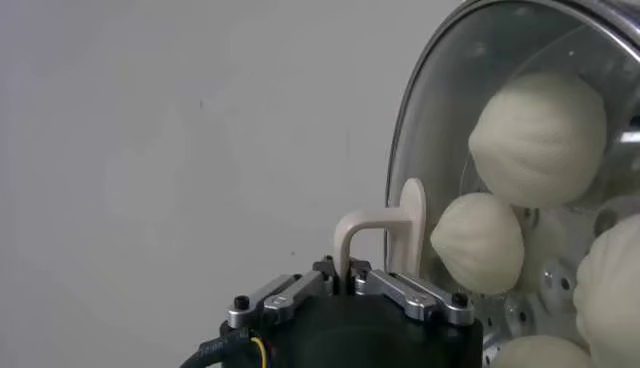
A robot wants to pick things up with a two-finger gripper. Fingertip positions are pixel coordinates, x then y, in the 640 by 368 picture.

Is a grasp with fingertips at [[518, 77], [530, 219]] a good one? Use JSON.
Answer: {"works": true}

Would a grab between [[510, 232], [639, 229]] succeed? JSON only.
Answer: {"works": false, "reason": "misses"}

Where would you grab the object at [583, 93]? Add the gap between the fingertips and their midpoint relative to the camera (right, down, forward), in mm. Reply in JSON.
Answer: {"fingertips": [[524, 69], [524, 217]], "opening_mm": 88, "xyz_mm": [120, -26, 194]}

